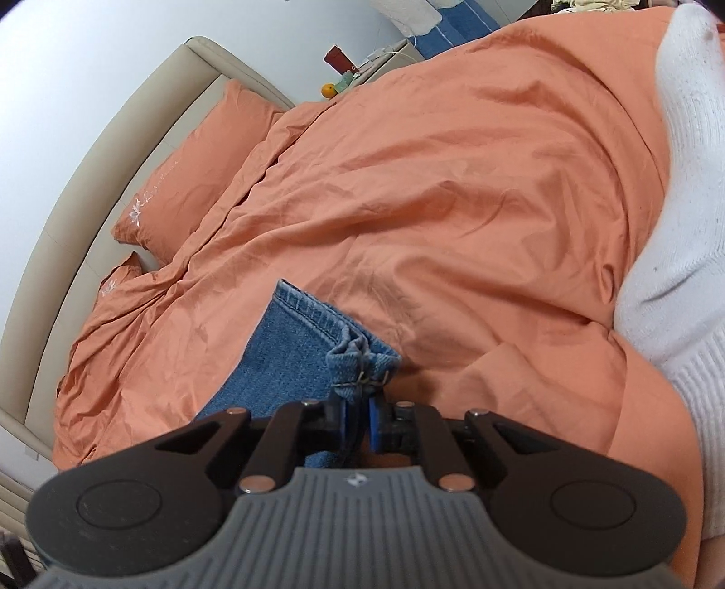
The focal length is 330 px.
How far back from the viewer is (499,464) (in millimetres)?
62

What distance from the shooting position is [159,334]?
0.609m

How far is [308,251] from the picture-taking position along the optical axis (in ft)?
1.004

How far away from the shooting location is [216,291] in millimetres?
464

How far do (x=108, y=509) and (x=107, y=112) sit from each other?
4.809 ft

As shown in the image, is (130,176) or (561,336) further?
(130,176)

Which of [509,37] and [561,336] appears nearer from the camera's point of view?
[561,336]

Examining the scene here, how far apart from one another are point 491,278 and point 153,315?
81.6 centimetres

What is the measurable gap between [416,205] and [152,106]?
1.275 meters

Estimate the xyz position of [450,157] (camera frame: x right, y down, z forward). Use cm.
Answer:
(6.4, -10.3, 21.4)

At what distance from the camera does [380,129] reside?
329 millimetres

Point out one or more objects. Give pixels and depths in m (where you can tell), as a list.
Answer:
- headboard (91, 190): 0.899 m
- jeans (295, 344): 0.201 m
- white sock (680, 226)
- duvet (453, 181): 0.181 m

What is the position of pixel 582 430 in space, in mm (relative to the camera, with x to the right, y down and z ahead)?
(75, 42, 89)

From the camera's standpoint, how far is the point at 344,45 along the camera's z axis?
1.180 metres

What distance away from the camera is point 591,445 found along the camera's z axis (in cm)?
8.6

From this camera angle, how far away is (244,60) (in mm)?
1041

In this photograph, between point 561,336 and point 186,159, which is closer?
point 561,336

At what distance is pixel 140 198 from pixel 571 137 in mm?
1123
